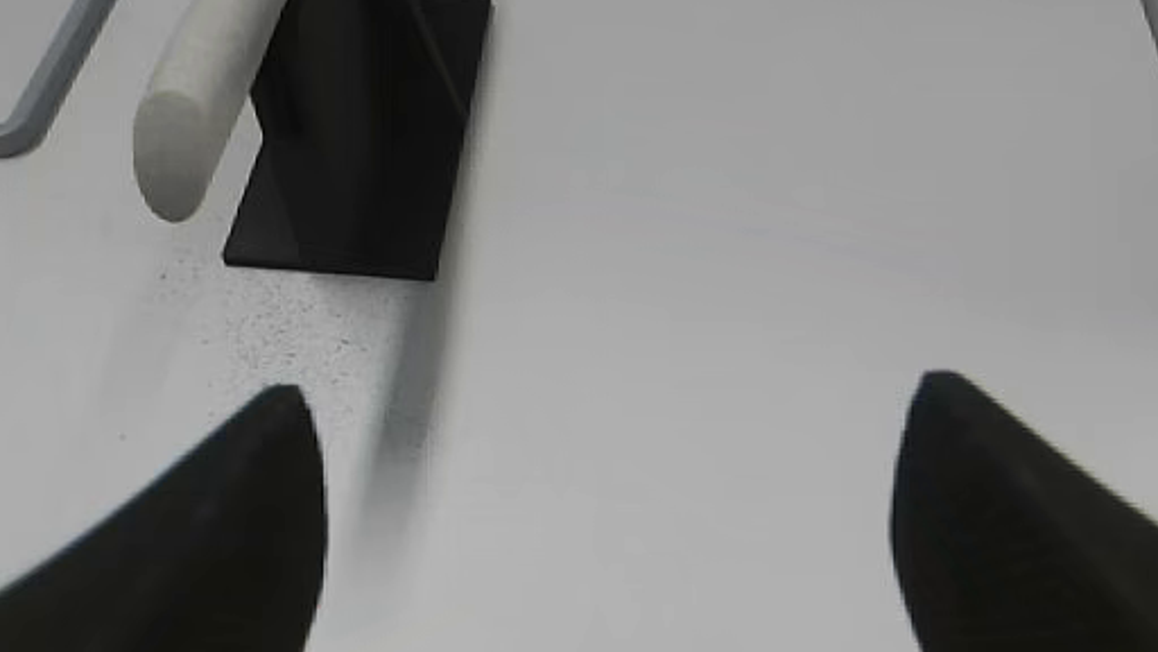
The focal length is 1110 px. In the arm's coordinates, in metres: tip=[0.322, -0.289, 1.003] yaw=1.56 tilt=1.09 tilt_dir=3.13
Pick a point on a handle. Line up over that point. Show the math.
Handle: at (231, 41)
Where the gripper would land: below the image
Error right in the image ≈ -0.093 m
Error up in the image ≈ 0.159 m
Image right, in the arm's axes = (cos(yaw), sin(yaw)) = (cos(1.56), sin(1.56)) = (0.011, 1.000)
Image up, in the arm's axes = (-sin(yaw), cos(yaw)) = (-1.000, 0.011)
Move = error right * image right + error up * image up = -0.093 * (0.011, 1.000) + 0.159 * (-1.000, 0.011) = (-0.160, -0.091) m
Target = tip + move = (0.322, -0.289) + (-0.160, -0.091) = (0.162, -0.380) m
Distance to move = sqrt((-0.160)^2 + (-0.091)^2) = 0.184 m
Lined up before the move (within 0.02 m)? 0.184 >= 0.02, so no
